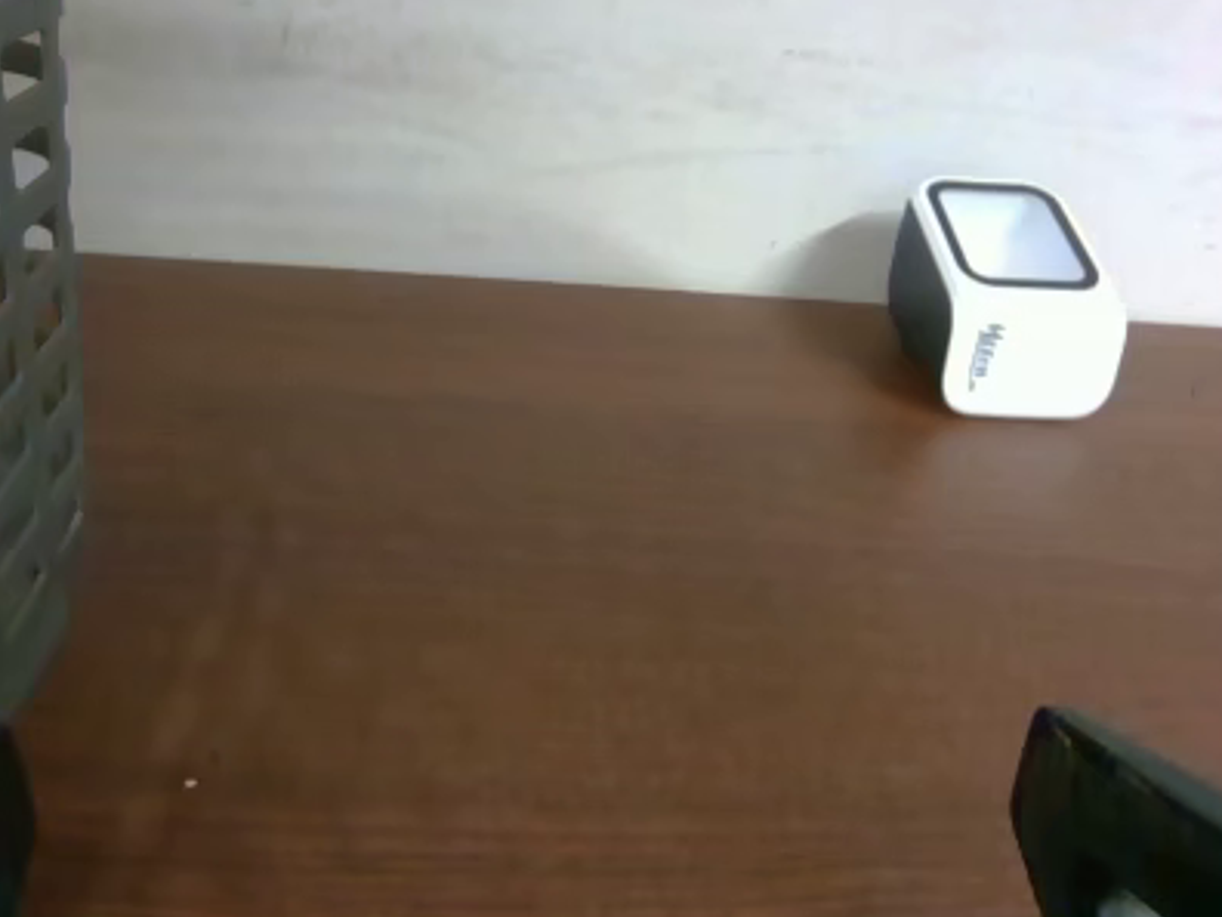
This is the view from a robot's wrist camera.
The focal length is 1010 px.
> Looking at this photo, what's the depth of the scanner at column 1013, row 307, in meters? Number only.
0.488
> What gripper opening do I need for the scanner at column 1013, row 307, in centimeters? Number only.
11.9
